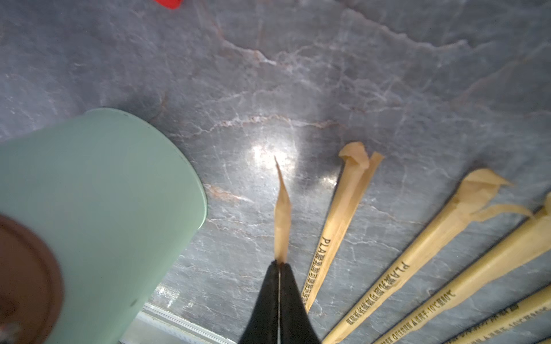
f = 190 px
Question: Does the cup at (x=98, y=193) sit beyond the 20 centimeters mark from the camera?
Answer: No.

Question: Who's farther from the camera here, pixel (x=237, y=313) or pixel (x=89, y=256)?
Answer: Pixel (x=237, y=313).

Question: Along the viewing direction, how far away is pixel (x=119, y=303) in centimeters?
Answer: Roughly 8 centimeters.

